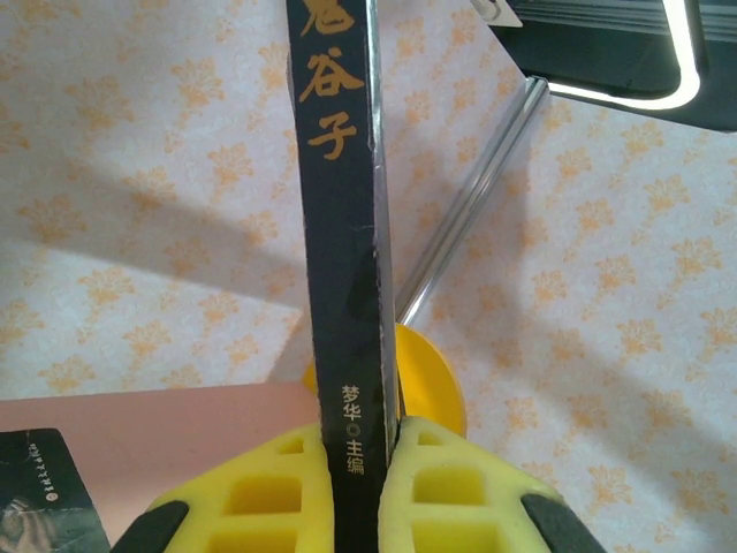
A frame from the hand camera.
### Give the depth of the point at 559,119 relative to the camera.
Seen from the camera, the point at 559,119 lies at a depth of 28.8 in.

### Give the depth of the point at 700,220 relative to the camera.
Seen from the camera, the point at 700,220 lies at a depth of 22.7 in.

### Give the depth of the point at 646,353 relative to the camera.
Seen from the camera, the point at 646,353 lies at a depth of 23.2 in.

